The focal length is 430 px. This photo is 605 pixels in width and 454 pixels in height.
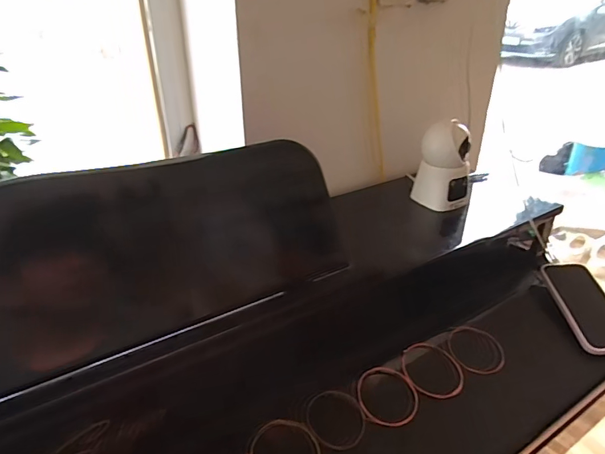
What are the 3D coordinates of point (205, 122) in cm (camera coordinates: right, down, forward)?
(-16.9, -18.1, 75.0)

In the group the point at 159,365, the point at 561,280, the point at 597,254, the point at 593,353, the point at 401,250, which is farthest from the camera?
the point at 597,254

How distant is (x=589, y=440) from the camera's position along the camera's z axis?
4.137 feet

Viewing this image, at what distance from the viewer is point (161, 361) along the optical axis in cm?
41.6

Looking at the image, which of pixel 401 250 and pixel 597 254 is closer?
pixel 401 250

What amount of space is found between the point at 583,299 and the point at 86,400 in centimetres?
65.6

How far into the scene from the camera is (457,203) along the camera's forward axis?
0.667m

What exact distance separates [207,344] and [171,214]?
0.468 meters

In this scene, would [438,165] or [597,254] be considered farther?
[597,254]

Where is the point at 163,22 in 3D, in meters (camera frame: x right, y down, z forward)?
(-0.220, -0.323, 0.681)

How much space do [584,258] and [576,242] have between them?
0.079 metres

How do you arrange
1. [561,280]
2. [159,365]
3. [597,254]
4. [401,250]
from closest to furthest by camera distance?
[159,365]
[561,280]
[401,250]
[597,254]

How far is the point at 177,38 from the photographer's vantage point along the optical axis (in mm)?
698

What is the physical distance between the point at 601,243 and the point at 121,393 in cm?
225.4

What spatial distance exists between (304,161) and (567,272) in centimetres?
45.8

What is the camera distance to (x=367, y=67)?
684 millimetres

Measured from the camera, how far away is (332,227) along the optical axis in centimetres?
79.3

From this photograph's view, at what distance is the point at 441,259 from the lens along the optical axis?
68.6cm

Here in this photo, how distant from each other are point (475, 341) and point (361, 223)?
29.2 centimetres

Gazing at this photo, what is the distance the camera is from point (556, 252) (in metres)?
2.060

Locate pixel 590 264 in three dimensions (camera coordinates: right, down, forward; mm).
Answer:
(1346, 177, 2009)

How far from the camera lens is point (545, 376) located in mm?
562
